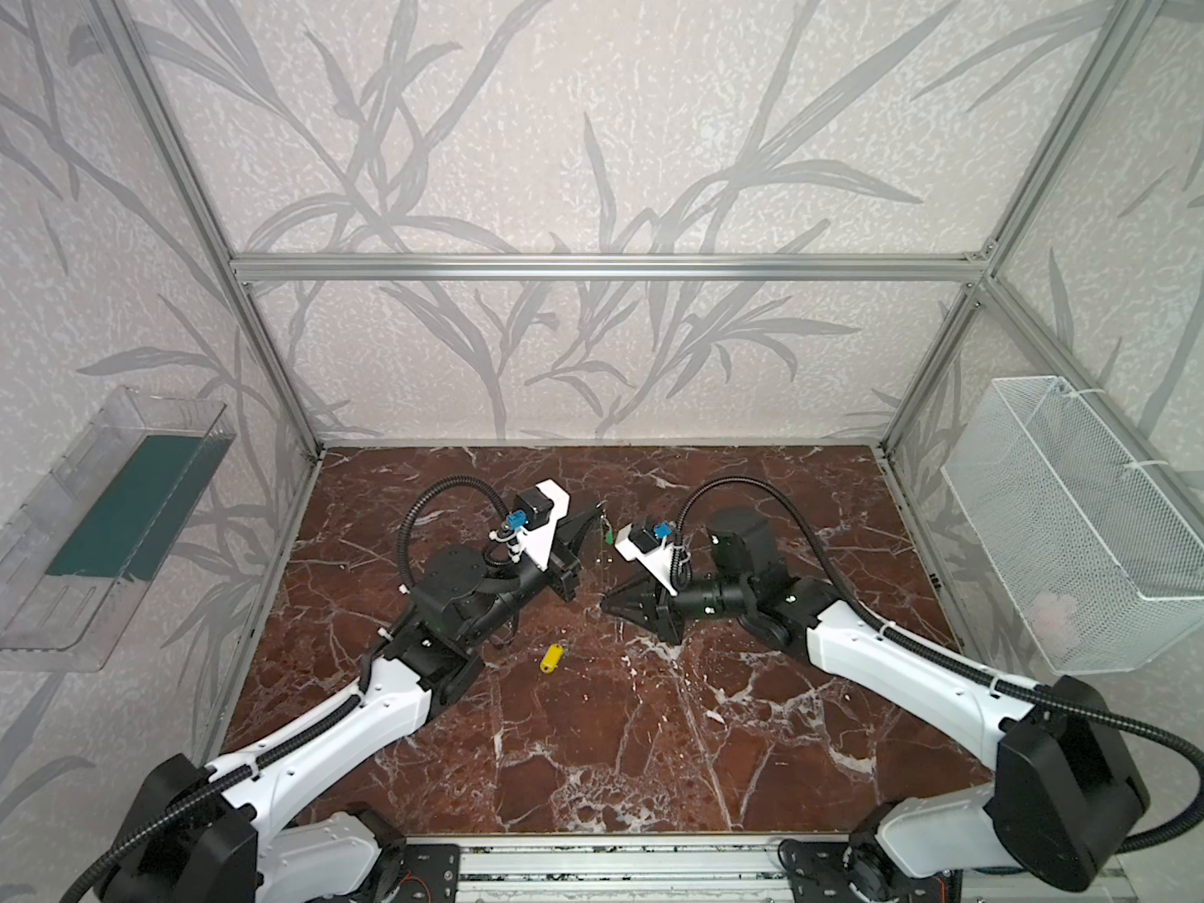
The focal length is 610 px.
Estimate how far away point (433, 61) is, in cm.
77.4
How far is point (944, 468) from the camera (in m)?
0.935
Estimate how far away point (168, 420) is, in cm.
88.5
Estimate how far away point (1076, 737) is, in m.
0.468
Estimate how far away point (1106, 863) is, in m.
0.437
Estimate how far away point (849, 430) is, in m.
1.276
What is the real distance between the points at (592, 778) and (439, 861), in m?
0.218
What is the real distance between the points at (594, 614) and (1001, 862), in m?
0.596
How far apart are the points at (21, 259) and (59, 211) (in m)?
0.083
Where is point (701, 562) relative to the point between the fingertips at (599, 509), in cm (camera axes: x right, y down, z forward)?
11.7, 6.1, 0.0
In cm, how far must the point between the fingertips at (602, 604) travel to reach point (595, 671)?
21.0
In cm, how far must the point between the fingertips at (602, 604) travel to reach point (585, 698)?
21.6
